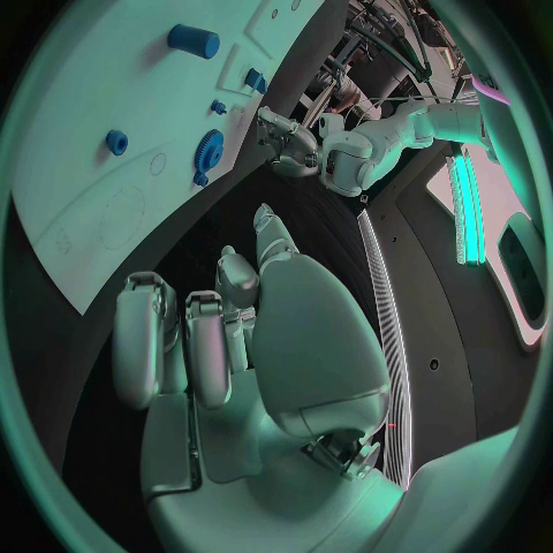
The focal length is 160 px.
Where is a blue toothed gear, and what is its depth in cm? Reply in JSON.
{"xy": [210, 149], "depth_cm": 19.6}
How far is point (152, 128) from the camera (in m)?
0.093
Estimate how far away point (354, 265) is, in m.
1.583
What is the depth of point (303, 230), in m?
1.208
